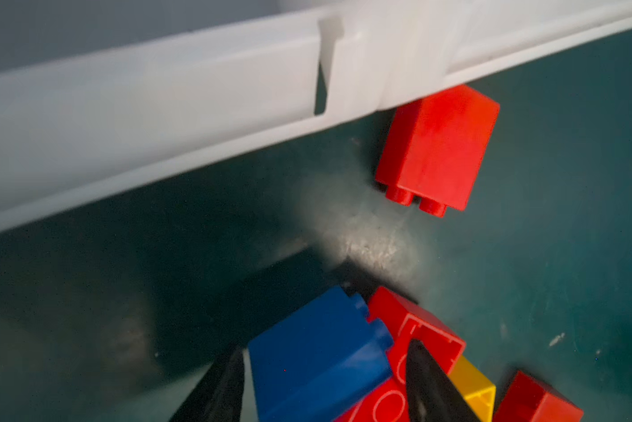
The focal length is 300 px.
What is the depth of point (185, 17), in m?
0.084
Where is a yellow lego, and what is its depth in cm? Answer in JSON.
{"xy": [476, 387], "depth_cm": 12.1}
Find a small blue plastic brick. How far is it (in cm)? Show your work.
Pixel: (318, 359)
Opposite edges: (256, 403), (381, 322)
Size in pixels = sqrt((381 - 256)^2 + (403 - 322)^2) = 149 px
Actual size ≈ 4.2 cm
Distance from the camera = focal length * actual size / size in pixels = 300 * 4.2 / 149 = 8.5 cm
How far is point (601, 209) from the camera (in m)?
0.160
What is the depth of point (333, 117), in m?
0.068
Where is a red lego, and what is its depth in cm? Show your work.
Pixel: (440, 132)
Opposite edges: (390, 129), (481, 161)
Size in pixels = sqrt((481 - 390)^2 + (161 - 129)^2) = 96 px
Actual size ≈ 3.5 cm
Distance from the camera = focal length * actual size / size in pixels = 300 * 3.5 / 96 = 10.9 cm
